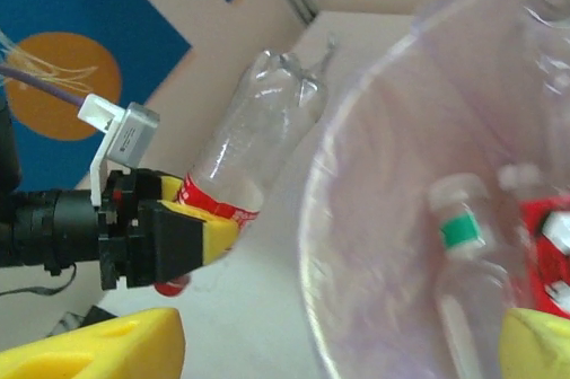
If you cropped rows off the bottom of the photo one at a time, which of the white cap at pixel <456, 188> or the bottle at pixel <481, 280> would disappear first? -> the bottle
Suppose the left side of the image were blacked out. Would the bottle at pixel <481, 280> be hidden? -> no
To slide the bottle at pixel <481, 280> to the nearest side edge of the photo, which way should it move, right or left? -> right
